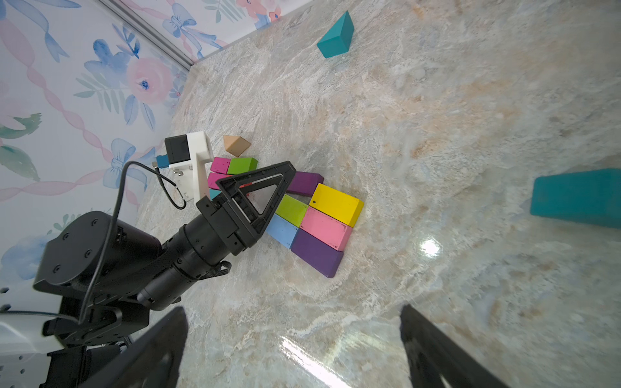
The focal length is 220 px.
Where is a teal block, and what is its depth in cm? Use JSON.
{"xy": [335, 42], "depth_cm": 32.6}
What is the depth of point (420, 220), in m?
0.217
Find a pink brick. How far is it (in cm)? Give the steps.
Position in the image: (326, 228)
Endpoints: (303, 218), (347, 240)
Size in the image = √((347 − 303)² + (240 − 218)²) = 49 px
True size ≈ 6.3 cm
Depth = focal length × true size ÷ size in the image = 220 × 6.3 ÷ 49 = 28.3 cm
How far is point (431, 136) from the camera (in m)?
0.232
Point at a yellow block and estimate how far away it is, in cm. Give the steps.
Position in the image: (333, 202)
Endpoints: (314, 192), (359, 215)
Size in the image = √((359 − 314)² + (215 − 192)²) = 51 px
True size ≈ 6.4 cm
Depth = focal length × true size ÷ size in the image = 220 × 6.4 ÷ 51 = 27.6 cm
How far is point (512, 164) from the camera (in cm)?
18.8
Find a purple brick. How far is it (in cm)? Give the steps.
Position in the image: (320, 255)
Endpoints: (293, 241), (338, 266)
Size in the image = √((338 − 293)² + (266 − 241)²) = 51 px
True size ≈ 6.4 cm
Depth = focal length × true size ÷ size in the image = 220 × 6.4 ÷ 51 = 27.6 cm
